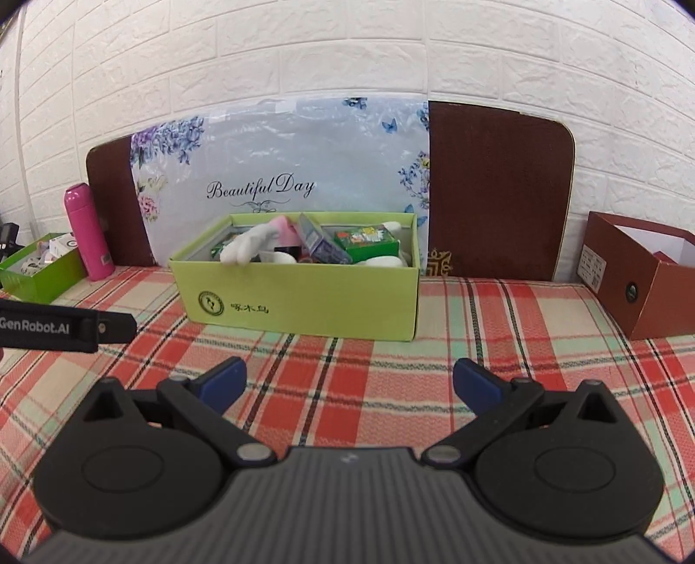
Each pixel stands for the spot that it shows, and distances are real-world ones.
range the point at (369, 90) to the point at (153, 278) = 45.3 centimeters
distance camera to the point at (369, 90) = 37.3 centimeters
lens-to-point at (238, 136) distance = 40.2 centimeters
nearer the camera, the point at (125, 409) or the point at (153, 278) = the point at (125, 409)
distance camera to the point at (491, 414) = 7.0 centimeters
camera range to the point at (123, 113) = 41.8 centimeters
